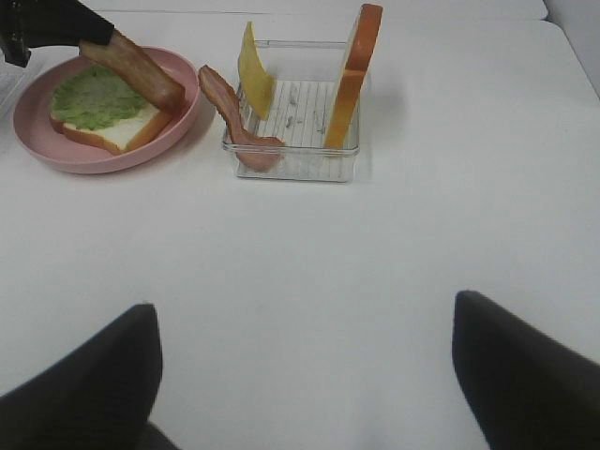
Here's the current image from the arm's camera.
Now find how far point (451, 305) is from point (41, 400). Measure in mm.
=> 353 mm
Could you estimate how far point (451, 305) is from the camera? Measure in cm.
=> 38.4 cm
